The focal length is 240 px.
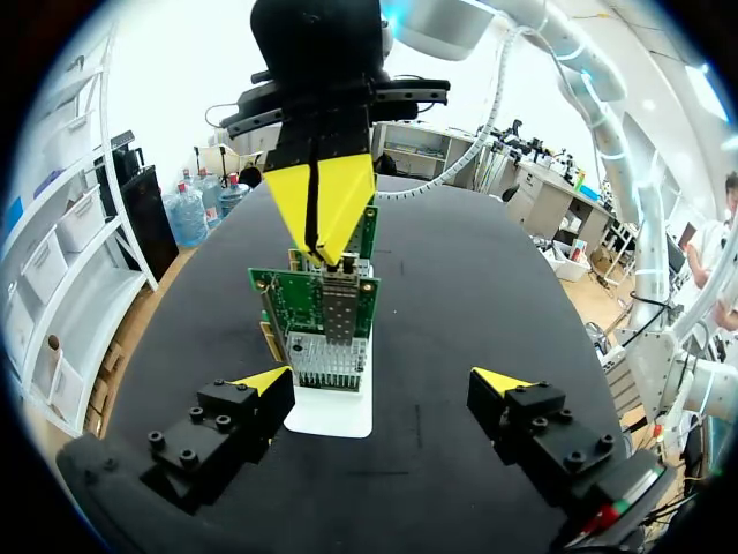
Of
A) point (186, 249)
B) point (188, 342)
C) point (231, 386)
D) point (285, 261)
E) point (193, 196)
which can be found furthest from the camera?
point (186, 249)

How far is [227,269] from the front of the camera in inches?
12.08

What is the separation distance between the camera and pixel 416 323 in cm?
28.8

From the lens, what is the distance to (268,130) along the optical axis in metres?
2.378

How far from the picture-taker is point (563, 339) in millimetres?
293

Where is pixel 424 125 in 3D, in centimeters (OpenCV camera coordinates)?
(47.5, -167.6, 217.4)

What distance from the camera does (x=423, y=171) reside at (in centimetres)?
265.1

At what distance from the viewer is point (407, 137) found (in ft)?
7.883

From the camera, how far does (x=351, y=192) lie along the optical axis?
0.296 feet

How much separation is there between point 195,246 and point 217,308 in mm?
1692

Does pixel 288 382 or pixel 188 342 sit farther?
pixel 188 342

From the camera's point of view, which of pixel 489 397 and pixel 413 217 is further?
pixel 413 217

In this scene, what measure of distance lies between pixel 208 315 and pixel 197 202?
5.348 ft

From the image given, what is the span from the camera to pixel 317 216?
0.292 ft

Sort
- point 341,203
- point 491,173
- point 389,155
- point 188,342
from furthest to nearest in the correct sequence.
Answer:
point 389,155 → point 491,173 → point 188,342 → point 341,203

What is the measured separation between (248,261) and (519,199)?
6.832 feet

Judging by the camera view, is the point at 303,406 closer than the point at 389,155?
Yes

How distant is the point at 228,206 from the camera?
131.4 centimetres

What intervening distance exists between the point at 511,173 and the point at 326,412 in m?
2.358

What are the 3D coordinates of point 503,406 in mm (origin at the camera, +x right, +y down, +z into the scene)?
(43, 44, 70)

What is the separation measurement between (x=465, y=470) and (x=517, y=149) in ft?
7.656

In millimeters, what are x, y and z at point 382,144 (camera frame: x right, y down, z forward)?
(19, -1446, 2270)

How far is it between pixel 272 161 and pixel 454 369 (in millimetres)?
252
